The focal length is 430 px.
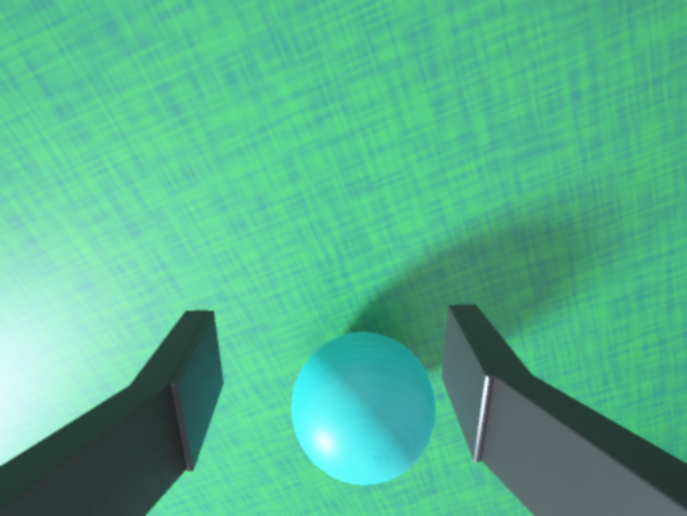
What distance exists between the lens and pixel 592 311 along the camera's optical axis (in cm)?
22.8

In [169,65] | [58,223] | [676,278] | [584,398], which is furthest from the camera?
[584,398]

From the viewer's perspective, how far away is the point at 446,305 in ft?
0.731

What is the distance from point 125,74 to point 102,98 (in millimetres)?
14

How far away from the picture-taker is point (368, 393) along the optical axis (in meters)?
0.173

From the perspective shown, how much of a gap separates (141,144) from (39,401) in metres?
0.157

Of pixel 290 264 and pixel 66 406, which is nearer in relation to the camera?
pixel 290 264

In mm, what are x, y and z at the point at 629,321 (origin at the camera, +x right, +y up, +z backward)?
(154, -34, -232)

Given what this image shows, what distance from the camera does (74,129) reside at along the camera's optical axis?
7.11 inches

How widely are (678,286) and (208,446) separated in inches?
10.73

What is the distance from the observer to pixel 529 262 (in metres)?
0.215

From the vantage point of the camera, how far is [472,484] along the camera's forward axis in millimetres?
276

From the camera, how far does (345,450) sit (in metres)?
0.172

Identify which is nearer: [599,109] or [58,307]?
[599,109]

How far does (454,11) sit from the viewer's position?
0.170 meters

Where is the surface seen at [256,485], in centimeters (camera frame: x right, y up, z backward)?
(-5.4, -14.1, -26.7)

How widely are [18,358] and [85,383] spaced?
0.035 meters
